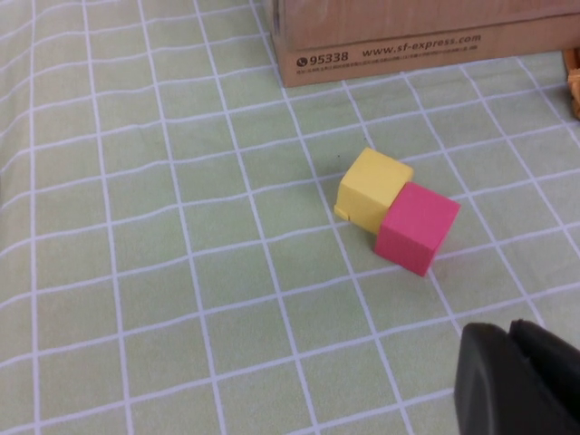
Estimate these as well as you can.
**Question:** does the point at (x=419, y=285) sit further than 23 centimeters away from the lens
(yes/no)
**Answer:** yes

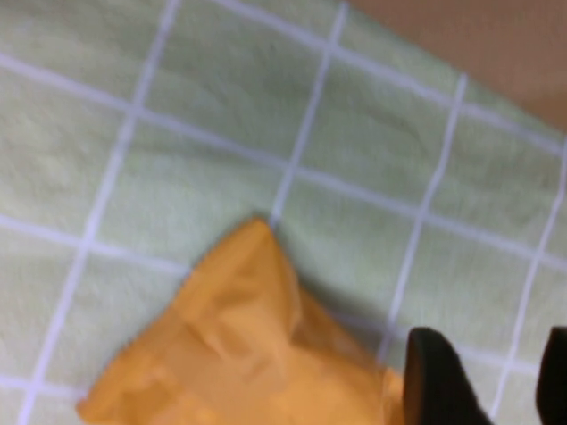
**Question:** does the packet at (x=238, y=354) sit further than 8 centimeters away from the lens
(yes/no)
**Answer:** yes

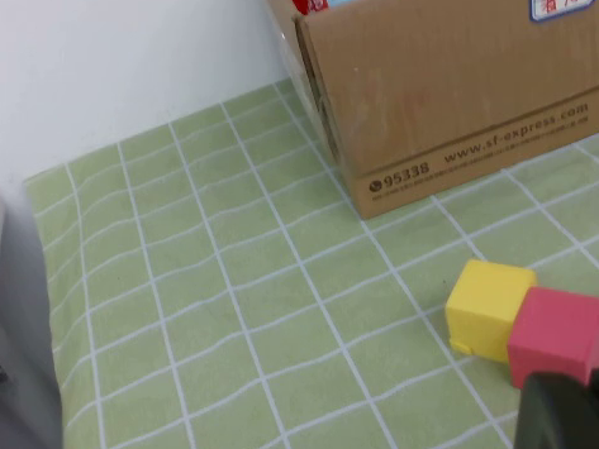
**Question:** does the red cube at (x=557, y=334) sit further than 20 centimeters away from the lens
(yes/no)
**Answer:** yes

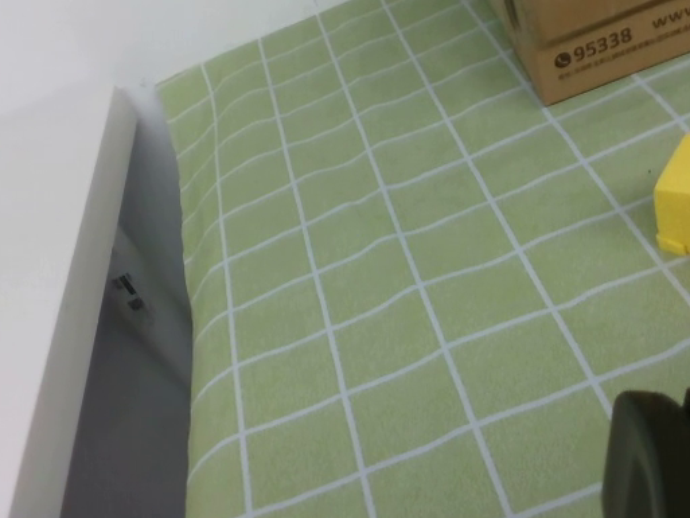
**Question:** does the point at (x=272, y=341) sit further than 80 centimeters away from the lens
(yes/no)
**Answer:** no

